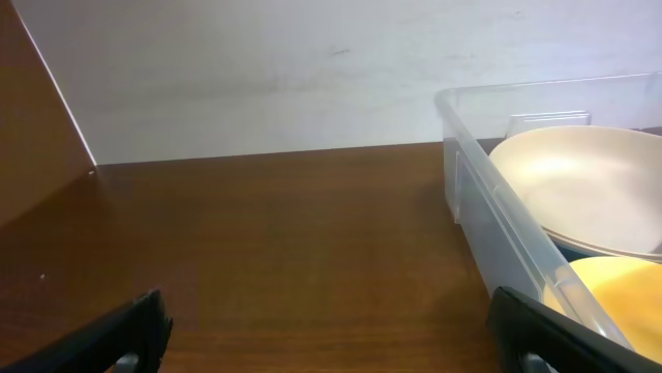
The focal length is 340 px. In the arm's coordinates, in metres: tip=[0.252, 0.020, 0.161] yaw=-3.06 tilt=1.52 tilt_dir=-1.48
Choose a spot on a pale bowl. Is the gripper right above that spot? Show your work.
Pale bowl: at (584, 187)
Spot straight below the gripper: below the picture
Gap right in the picture ≈ 0.273 m
Gap up in the picture ≈ 0.263 m
Picture right, in the arm's axes = (cos(yaw), sin(yaw)) = (cos(-3.06), sin(-3.06)) = (-0.997, -0.082)
Picture up, in the arm's axes = (-sin(yaw), cos(yaw)) = (0.082, -0.997)
Move = gap right · picture right + gap up · picture up = 0.273 · (-0.997, -0.082) + 0.263 · (0.082, -0.997) = (-0.251, -0.285) m
Goal = tip + move = (0.252, 0.020) + (-0.251, -0.285) = (0.001, -0.265) m
Length of the move = √((-0.251)² + (-0.285)²) = 0.380 m
Lined up (within 0.02 m)? 0.380 ≥ 0.02, so no
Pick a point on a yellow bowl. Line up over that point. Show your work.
Yellow bowl: at (615, 290)
Spot straight below the gripper: below the picture
Gap right in the picture ≈ 0.186 m
Gap up in the picture ≈ 0.099 m
Picture right, in the arm's axes = (cos(yaw), sin(yaw)) = (cos(-3.06), sin(-3.06)) = (-0.997, -0.082)
Picture up, in the arm's axes = (-sin(yaw), cos(yaw)) = (0.082, -0.997)
Move = gap right · picture right + gap up · picture up = 0.186 · (-0.997, -0.082) + 0.099 · (0.082, -0.997) = (-0.177, -0.114) m
Goal = tip + move = (0.252, 0.020) + (-0.177, -0.114) = (0.075, -0.094) m
Length of the move = √((-0.177)² + (-0.114)²) = 0.211 m
Lined up to begin with (within 0.02 m)? 0.211 ≥ 0.02, so no
